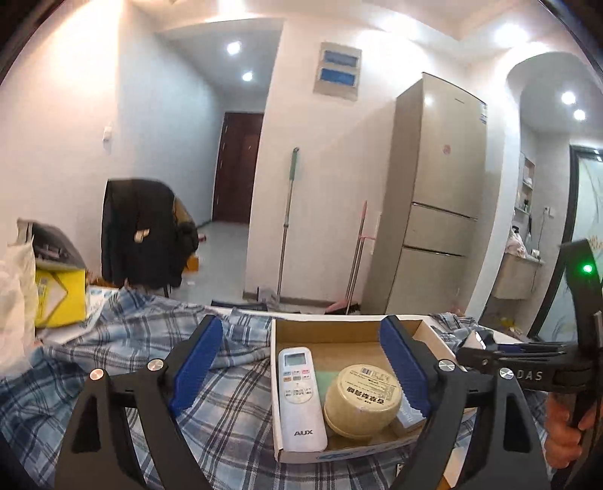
Is the refrigerator near (437, 204) located more distant from the camera compared to the round cream-coloured tin near (362, 400)?
A: Yes
B: No
=> A
Is the dark jacket near (144, 234) located more distant from the camera compared to the white remote control near (299, 400)?
A: Yes
B: No
=> A
Is the shallow cardboard box near (340, 328) located more distant from the camera compared to the mop near (285, 223)?
A: Yes
B: No
=> B
Is the blue plaid shirt near (242, 389) located more distant from the camera compared to point (242, 70)?
A: Yes
B: No
=> B
